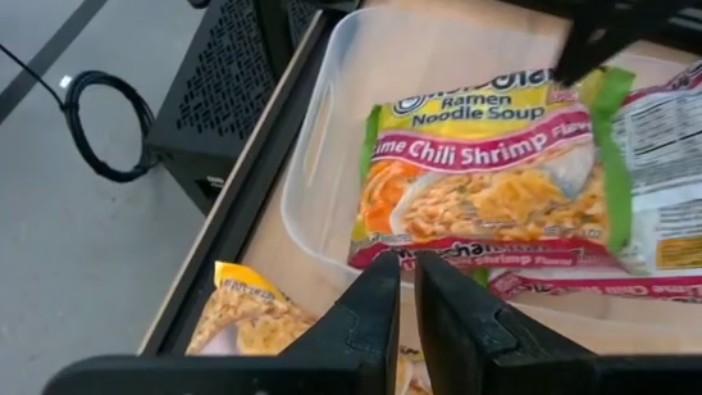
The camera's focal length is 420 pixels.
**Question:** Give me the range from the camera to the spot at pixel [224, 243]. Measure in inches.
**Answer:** 9.2

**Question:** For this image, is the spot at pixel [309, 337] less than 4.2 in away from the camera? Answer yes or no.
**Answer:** yes

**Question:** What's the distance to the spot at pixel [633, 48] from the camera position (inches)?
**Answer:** 12.3

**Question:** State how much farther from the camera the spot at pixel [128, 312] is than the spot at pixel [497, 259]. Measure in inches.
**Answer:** 33.3

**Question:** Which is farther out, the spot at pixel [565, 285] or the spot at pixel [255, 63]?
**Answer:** spot at pixel [255, 63]

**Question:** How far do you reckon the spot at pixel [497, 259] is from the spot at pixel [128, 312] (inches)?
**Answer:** 42.5

